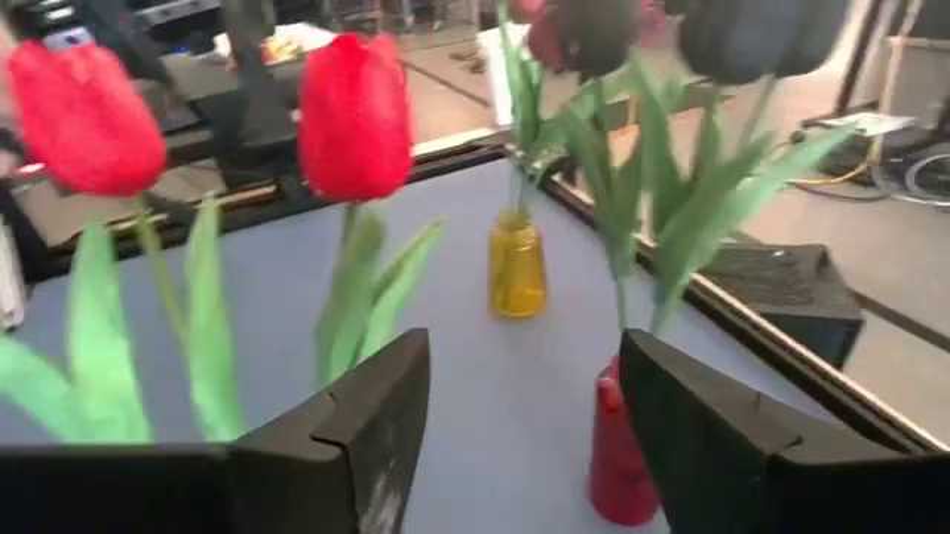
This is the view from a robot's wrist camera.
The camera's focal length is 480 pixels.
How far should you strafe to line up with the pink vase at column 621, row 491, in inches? 3.3 inches to the right, approximately.
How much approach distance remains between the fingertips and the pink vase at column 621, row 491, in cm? About 15.8 centimeters, forward only.
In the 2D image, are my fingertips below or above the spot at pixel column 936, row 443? In the 2D image, the fingertips are above the spot at pixel column 936, row 443.
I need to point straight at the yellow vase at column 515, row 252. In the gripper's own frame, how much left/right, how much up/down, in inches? Move the gripper 0.9 inches to the right and 4.0 inches down.
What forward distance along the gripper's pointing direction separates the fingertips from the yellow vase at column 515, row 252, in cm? 37.4 centimeters more.
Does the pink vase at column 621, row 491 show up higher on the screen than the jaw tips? No.
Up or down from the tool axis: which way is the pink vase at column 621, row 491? In the gripper's frame, pointing straight at the pink vase at column 621, row 491 requires the gripper to move down.
